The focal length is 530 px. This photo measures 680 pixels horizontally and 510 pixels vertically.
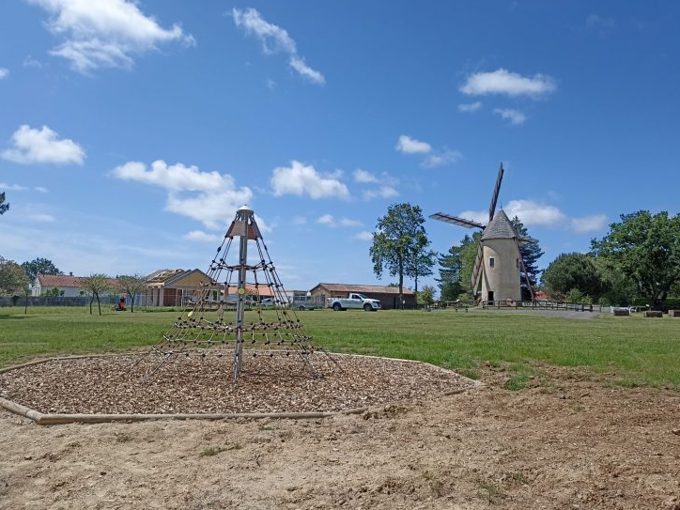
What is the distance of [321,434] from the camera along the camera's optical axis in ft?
18.5

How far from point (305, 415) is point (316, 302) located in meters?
64.0

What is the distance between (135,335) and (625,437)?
14306 mm

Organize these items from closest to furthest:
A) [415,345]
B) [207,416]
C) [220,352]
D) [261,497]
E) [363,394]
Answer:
1. [261,497]
2. [207,416]
3. [363,394]
4. [220,352]
5. [415,345]

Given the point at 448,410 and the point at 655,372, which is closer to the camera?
the point at 448,410

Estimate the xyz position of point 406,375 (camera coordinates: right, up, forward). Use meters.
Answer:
(1.13, -2.05, 9.05)

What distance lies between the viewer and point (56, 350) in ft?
40.1

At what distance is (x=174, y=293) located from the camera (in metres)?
71.7

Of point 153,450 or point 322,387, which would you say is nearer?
point 153,450

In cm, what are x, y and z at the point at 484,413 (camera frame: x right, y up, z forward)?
(176, -194, 647)

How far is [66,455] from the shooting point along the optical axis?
4980mm

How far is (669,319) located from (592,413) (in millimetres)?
33188

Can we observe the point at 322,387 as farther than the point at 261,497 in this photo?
Yes

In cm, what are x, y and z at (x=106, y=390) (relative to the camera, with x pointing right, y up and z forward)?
(-327, -190, 751)

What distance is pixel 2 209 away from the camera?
1800 inches

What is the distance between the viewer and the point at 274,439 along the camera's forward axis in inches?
214

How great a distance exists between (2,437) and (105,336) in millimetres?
10863

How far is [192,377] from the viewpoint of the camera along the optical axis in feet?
27.8

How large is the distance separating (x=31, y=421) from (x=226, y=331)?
3.04 metres

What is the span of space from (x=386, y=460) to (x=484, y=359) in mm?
6546

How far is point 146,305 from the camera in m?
66.2

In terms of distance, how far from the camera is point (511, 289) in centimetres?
5470

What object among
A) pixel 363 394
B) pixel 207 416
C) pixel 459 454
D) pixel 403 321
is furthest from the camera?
pixel 403 321
